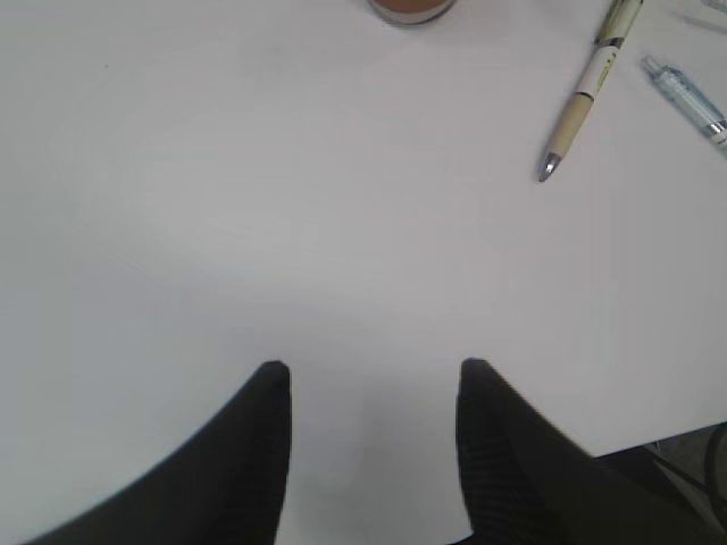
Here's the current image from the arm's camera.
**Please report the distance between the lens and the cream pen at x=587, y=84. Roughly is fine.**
That's 32 centimetres.

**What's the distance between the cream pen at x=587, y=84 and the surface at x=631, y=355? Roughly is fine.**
It comes to 16 centimetres.

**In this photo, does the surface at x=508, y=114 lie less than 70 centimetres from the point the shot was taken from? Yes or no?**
yes

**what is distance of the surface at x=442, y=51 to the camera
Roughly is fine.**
Close to 32 centimetres.

